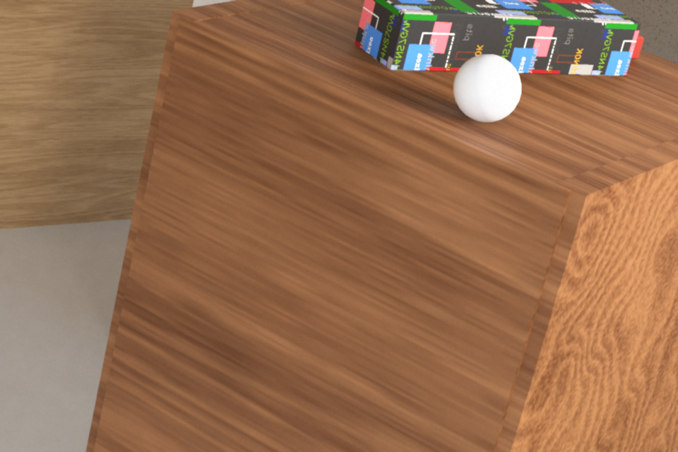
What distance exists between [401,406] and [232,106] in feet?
0.67

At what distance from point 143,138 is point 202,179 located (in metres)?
3.19

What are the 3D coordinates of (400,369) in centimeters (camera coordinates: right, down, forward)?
(3.6, 8.3, 108.4)

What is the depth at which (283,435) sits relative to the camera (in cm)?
114.4

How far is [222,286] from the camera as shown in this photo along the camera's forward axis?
3.769ft

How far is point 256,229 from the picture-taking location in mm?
1125

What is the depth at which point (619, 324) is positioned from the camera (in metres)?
1.12

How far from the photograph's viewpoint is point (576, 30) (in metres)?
1.18

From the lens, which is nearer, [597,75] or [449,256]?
[449,256]

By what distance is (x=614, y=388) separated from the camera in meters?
1.16

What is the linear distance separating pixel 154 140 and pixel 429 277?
0.21m

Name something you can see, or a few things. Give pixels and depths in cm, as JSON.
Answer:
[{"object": "box", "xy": [500, 32], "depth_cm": 115.2}]

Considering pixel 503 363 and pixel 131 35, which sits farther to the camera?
pixel 131 35

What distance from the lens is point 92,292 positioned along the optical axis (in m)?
3.99

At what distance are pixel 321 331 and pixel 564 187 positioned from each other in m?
0.19

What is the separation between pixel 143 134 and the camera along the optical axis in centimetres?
429.9

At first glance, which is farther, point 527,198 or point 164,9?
point 164,9

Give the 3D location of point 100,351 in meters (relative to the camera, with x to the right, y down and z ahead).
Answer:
(-0.477, 0.251, 3.755)
